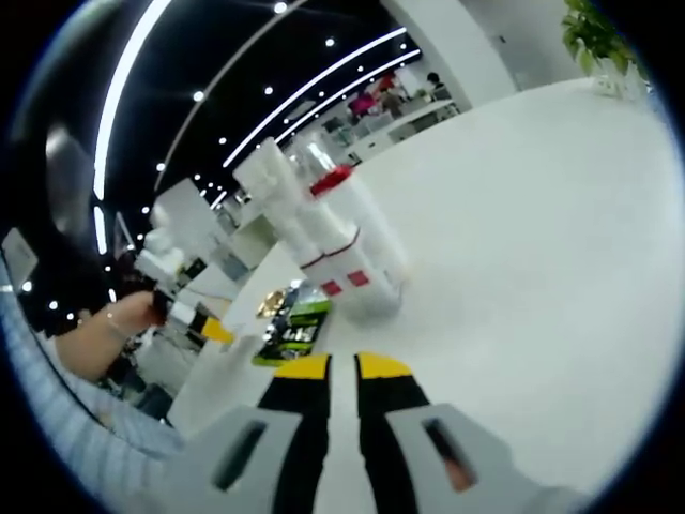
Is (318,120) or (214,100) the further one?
(318,120)

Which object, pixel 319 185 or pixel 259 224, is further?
pixel 259 224

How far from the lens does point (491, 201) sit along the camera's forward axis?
227mm

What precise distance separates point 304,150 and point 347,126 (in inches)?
210.90

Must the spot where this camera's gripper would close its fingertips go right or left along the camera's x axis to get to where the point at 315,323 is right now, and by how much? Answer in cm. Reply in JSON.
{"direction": "left", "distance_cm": 4.5}

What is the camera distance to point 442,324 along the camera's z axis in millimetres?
157

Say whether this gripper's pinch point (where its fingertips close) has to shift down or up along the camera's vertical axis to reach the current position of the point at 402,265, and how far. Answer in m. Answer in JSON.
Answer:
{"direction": "up", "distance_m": 0.045}

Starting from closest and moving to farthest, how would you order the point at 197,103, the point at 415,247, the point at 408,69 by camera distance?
1. the point at 415,247
2. the point at 197,103
3. the point at 408,69

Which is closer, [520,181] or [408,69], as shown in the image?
[520,181]

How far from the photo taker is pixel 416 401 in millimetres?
67

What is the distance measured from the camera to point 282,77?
3.016 meters

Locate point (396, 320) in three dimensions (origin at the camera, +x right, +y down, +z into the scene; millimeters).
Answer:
(47, 59, 190)

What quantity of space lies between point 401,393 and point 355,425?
9.1cm

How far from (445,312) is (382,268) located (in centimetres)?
6.6

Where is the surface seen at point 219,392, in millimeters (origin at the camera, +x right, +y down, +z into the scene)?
(-184, 205, 248)

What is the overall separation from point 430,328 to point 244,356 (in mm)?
275

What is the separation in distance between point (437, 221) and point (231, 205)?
5.395m

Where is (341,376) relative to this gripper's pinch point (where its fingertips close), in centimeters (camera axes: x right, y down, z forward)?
(-1.3, 5.1, 4.7)

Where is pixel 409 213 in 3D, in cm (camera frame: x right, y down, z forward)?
(10.2, -6.3, 33.4)

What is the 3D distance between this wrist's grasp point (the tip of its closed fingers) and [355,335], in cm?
8.1

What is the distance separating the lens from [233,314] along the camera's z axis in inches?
18.31

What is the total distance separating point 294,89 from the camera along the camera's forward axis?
11.897 feet

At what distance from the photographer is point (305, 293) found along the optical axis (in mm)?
321

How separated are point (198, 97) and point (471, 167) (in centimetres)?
313.2

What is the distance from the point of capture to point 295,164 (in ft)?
0.576

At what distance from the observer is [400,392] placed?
2.88 inches

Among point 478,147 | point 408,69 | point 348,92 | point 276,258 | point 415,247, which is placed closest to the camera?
point 415,247
